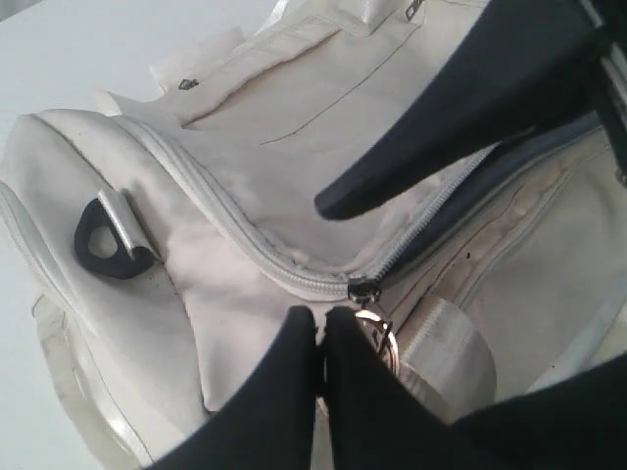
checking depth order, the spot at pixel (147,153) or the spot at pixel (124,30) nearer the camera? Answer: The spot at pixel (147,153) is nearer the lens.
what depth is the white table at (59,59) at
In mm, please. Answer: The camera is 560 millimetres from the white table at (59,59).
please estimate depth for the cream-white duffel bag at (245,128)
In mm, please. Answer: Around 414 millimetres.
